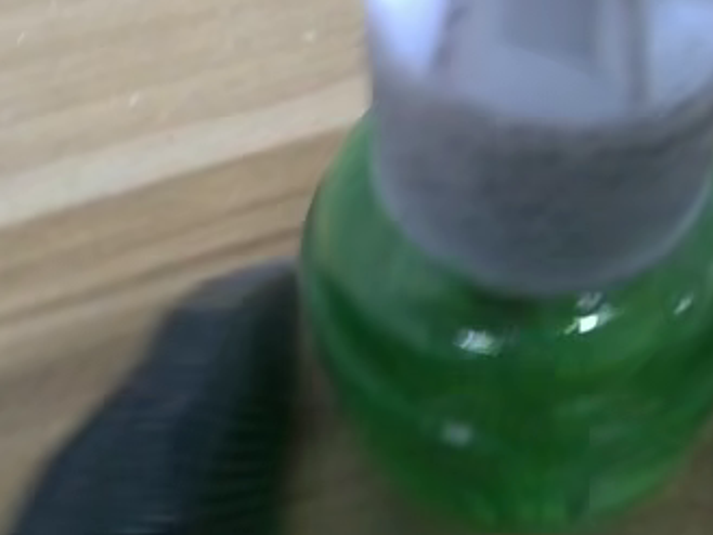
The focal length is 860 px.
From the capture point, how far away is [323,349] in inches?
3.19

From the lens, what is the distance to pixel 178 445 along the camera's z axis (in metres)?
0.065

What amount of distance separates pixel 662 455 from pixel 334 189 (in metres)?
0.038

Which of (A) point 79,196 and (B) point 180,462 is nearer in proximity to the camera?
(B) point 180,462

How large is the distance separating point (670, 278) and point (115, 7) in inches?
4.16

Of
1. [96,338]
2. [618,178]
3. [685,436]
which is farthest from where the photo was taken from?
[96,338]

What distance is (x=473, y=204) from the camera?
2.35 inches

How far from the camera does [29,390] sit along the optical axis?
0.331 feet

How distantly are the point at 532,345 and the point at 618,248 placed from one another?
0.034 ft

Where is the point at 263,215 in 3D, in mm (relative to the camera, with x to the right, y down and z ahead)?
(-12, -7, 112)

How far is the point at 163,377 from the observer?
0.070 metres

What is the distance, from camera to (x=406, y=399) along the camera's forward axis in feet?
0.238

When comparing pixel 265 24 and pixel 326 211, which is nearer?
pixel 326 211

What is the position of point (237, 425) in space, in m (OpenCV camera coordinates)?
(-0.009, 0.012, 0.069)

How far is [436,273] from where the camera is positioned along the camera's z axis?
66mm

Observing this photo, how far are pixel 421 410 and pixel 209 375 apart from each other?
1.8cm

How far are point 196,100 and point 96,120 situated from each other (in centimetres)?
1.4

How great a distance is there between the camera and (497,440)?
0.236 ft

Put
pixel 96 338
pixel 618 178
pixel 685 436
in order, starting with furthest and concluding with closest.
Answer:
pixel 96 338
pixel 685 436
pixel 618 178

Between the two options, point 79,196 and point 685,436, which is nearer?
point 685,436

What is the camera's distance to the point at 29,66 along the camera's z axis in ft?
0.430

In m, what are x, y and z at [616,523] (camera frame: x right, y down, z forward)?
(0.025, 0.025, 0.082)
